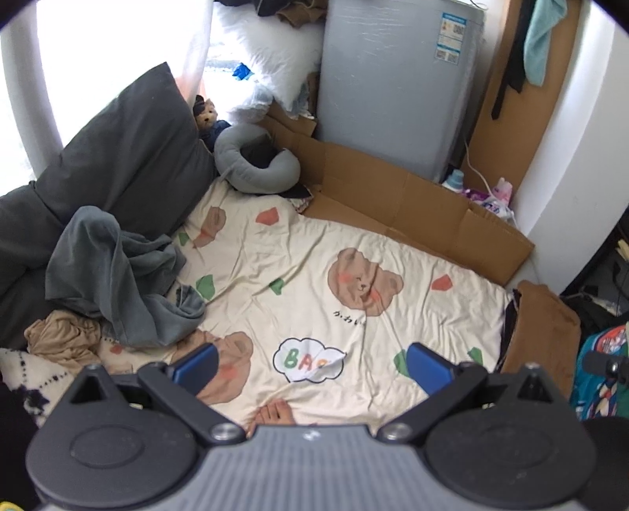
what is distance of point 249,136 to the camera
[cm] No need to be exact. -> Approximately 85 centimeters.
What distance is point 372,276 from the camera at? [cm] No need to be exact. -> Somewhere near 78 centimeters.
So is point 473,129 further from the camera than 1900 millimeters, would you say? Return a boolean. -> False
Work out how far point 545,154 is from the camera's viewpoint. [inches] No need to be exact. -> I'd say 24 inches.
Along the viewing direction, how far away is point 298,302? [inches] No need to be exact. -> Looks like 28 inches.
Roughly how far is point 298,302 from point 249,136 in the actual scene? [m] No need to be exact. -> That's roughly 0.55 meters.
